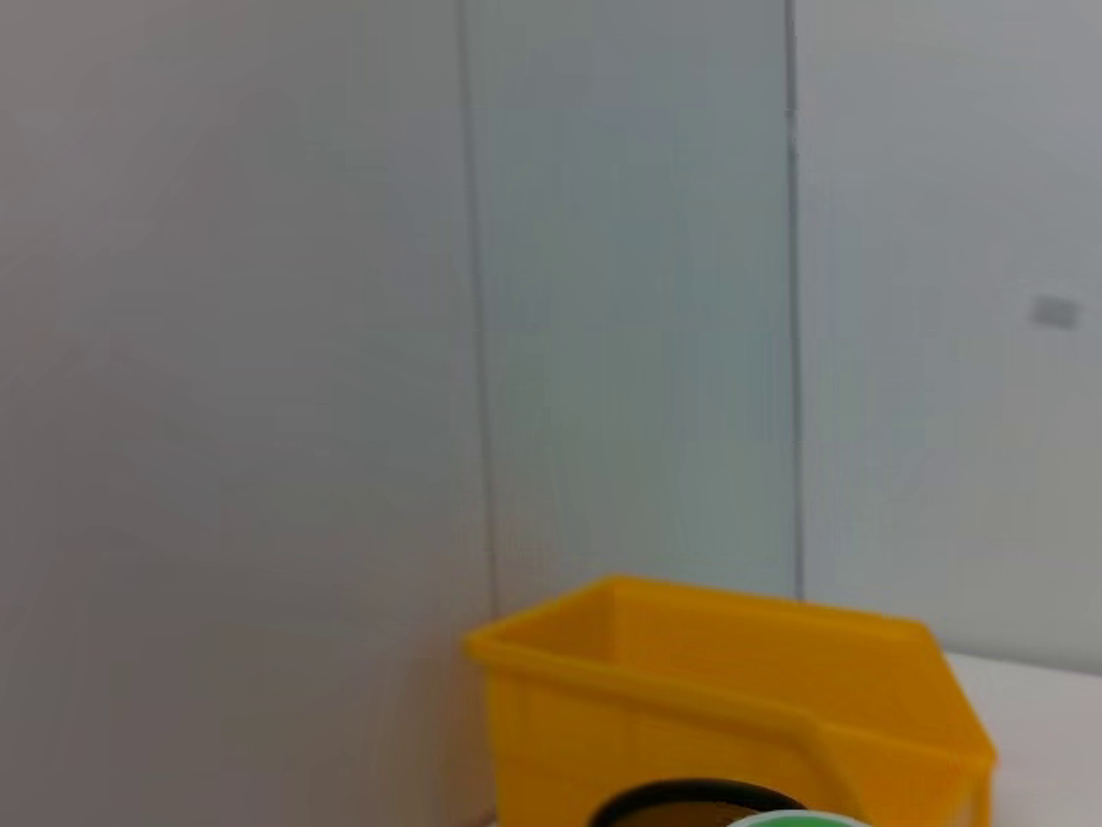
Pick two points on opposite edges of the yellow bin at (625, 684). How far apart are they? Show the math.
Real size ≈ 23.0 cm
Opposite edges: (489, 702), (966, 702)
Size in the image = 966 − 489 = 477 px
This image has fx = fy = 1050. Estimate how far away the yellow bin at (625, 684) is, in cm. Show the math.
Distance = focal length × real size / size in the image = 1050 × 23.0 / 477 = 50.6 cm
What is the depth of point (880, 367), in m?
0.854
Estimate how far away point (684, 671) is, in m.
0.592
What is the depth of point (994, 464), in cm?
81.4
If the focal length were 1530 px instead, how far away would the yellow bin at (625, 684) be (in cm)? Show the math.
Distance = focal length × real size / size in the image = 1530 × 23.0 / 477 = 73.8 cm
